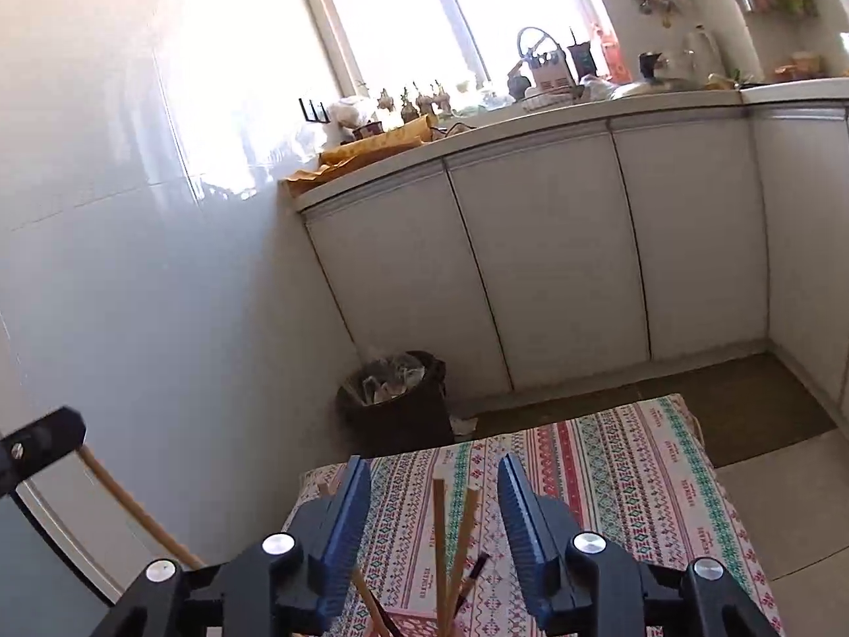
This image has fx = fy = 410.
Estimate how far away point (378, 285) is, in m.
1.039
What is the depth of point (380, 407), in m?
0.879
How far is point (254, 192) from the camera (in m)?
0.804
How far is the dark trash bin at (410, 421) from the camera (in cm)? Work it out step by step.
Actual size ≈ 25.1 cm
Edge pixels: (340, 412), (444, 395)
Size in the image = √((444 − 340)² + (412 − 395)²) = 105 px
Depth = focal length × actual size ÷ size in the image = 410 × 25.1 ÷ 105 = 98.0 cm
